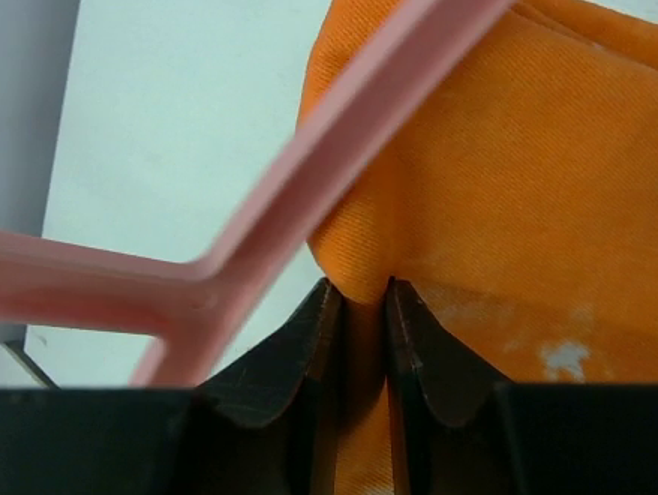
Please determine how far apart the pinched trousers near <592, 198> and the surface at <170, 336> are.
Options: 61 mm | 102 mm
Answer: 102 mm
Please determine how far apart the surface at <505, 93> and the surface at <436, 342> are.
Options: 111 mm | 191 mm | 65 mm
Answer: 65 mm
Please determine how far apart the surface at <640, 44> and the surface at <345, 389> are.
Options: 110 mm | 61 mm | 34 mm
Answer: 110 mm
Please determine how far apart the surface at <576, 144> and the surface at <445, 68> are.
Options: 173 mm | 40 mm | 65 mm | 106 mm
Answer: 40 mm
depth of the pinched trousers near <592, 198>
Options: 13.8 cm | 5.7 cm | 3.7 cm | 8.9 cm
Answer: 13.8 cm
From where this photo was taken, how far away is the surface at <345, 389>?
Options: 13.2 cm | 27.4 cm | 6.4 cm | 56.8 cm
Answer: 13.2 cm
